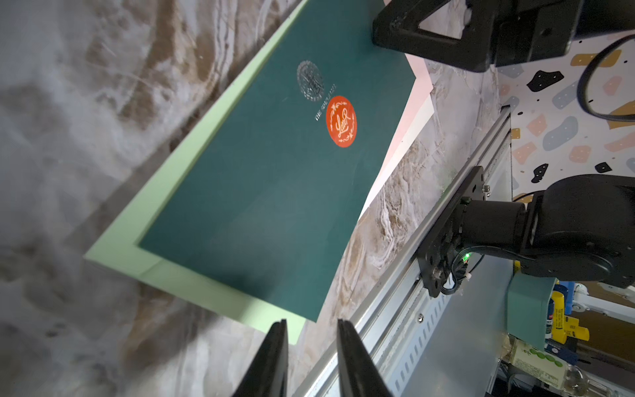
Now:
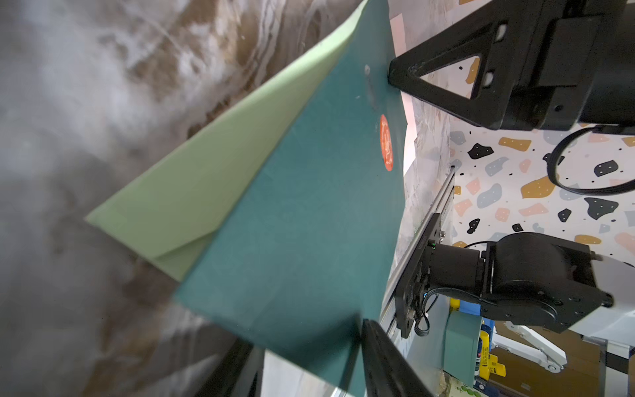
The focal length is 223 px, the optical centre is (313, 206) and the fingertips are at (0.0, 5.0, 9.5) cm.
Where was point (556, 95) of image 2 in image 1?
[541, 18]
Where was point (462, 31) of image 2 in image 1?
out of view
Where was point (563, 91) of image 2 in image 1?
[548, 11]
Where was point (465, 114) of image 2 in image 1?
[450, 62]
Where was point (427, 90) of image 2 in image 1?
[411, 43]
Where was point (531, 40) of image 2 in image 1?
out of view
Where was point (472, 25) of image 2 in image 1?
out of view
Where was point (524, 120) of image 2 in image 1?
[523, 51]
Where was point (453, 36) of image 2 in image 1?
out of view
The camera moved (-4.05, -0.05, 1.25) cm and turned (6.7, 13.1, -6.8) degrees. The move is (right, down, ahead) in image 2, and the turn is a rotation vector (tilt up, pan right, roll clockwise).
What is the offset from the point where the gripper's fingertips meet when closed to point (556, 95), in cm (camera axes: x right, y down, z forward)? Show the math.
In image 1: (541, 18)
Lens distortion: small
Without the rotation = (541, 18) rotated by (-6.7, -13.1, 6.8) degrees = (458, 104)
Disparity in x = 458 − 556 = -98 px
Pixels from centre = 458 − 313 = 145 px
Depth = (focal length × move right − pixels from centre × move ahead) / disparity = (223 × (-4.05) − 145 × 1.25) / (-98) = (-903.15 − 181.25) / (-98) = -1084.4 / (-98) = 11.1 cm
Right of the camera ≈ 12.1 cm
Down from the camera ≈ -5.2 cm
Offset = (right, down, depth) − fingertips = (12.1, -5.2, 11.1) − (0.0, 5.0, 9.5) = (12.1, -10.2, 1.6) cm
Between the fingers? no
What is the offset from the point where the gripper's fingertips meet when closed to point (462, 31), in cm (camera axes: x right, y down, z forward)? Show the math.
In image 1: out of view, so can't triangulate
Depth ≈ 13.3 cm
Right of the camera ≈ 8.9 cm
Down from the camera ≈ -9.8 cm
Offset = (right, down, depth) − fingertips = (8.9, -9.8, 13.3) − (0.0, 5.0, 9.5) = (8.9, -14.8, 3.8) cm
Between the fingers? no
